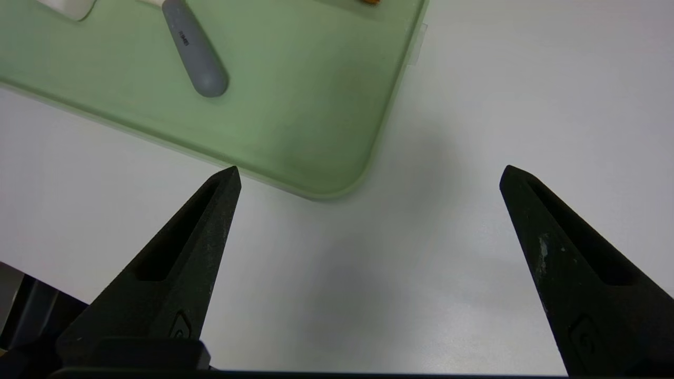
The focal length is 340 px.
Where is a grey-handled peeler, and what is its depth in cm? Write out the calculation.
Position in the image: (194, 49)
Edge pixels: (179, 54), (209, 39)
Apparent span = √((209 − 179)² + (54 − 39)²) = 34 px
Actual span ≈ 2.4 cm
Depth = focal length × actual span ÷ apparent span = 340 × 2.4 ÷ 34 = 24.0 cm
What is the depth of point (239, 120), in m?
0.256
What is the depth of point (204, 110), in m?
0.262
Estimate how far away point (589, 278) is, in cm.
7.2
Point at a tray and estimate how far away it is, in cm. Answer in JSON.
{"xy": [295, 105], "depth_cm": 24.9}
